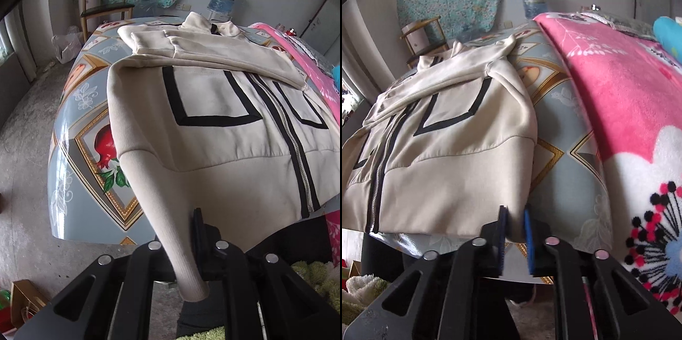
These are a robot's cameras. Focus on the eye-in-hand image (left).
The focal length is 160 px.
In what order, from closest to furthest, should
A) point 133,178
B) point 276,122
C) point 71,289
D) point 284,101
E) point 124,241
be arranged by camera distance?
1. point 71,289
2. point 133,178
3. point 124,241
4. point 276,122
5. point 284,101

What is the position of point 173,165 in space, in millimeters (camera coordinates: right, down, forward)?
(3, -4, 145)

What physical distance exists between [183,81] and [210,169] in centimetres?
14.0

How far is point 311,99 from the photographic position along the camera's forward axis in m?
0.24

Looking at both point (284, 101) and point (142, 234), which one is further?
point (284, 101)

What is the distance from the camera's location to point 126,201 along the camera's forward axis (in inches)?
5.60

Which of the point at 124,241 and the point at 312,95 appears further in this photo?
the point at 312,95

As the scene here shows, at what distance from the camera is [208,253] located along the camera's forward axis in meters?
0.07

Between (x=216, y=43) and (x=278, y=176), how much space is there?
0.32 m

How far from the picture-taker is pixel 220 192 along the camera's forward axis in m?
0.14

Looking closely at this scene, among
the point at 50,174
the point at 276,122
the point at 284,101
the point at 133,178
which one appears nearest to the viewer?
the point at 133,178

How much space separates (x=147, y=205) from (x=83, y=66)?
0.960ft

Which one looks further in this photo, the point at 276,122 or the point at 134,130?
the point at 276,122

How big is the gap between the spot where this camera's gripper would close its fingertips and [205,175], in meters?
0.04

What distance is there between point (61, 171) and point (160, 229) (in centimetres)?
13.4

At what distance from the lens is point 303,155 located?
173 mm

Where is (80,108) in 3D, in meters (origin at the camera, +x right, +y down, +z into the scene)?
(-0.120, -0.081, 0.177)

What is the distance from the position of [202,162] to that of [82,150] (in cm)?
12.7

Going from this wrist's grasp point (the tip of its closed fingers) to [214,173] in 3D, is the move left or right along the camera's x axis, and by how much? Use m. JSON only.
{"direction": "right", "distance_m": 0.031}

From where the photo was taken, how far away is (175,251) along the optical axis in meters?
0.08

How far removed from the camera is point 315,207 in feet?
0.50

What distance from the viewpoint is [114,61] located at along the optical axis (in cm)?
22.1

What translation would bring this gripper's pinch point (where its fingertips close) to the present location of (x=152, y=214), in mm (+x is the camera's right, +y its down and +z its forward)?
(-22, -14, -38)

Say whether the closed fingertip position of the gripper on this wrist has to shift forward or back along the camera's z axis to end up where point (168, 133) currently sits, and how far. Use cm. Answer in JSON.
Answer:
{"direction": "forward", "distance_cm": 3.4}

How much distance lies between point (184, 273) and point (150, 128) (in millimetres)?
132

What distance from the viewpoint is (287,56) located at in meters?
0.34

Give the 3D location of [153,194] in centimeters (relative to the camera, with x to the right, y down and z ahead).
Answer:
(-1.0, 1.4, 9.5)
